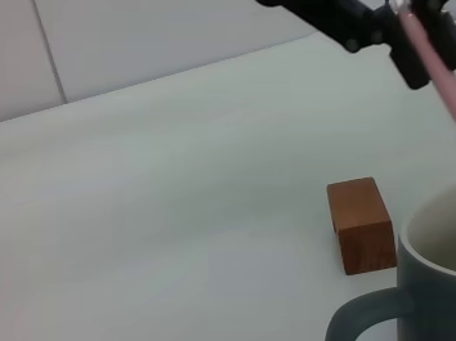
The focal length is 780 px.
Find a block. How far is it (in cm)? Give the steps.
Position in the image: (362, 225)
Edges: (335, 231), (389, 220)
Size in the image = √((389 − 335)² + (231 − 220)²) = 55 px
True size ≈ 2.9 cm
Depth = focal length × true size ÷ size in the image = 780 × 2.9 ÷ 55 = 41.1 cm
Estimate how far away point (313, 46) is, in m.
0.892
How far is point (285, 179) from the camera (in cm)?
56.2
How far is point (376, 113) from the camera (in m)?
0.658
